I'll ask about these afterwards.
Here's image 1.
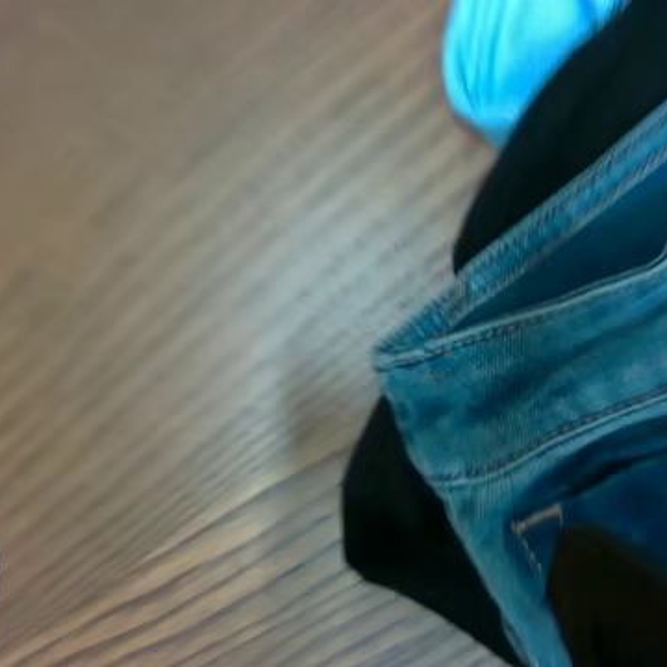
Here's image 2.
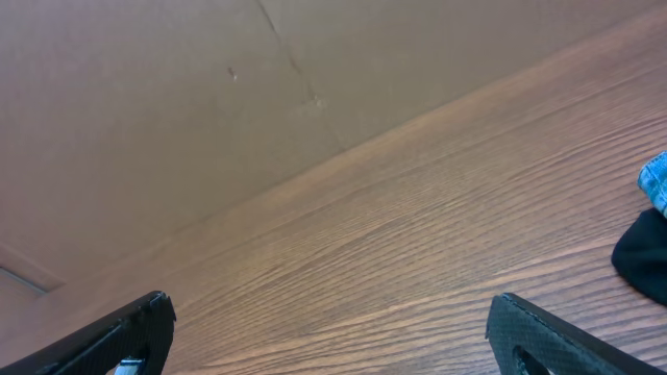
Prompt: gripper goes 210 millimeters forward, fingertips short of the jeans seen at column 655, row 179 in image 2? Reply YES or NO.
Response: NO.

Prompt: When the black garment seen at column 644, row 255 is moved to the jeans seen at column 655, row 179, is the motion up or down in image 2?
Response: up

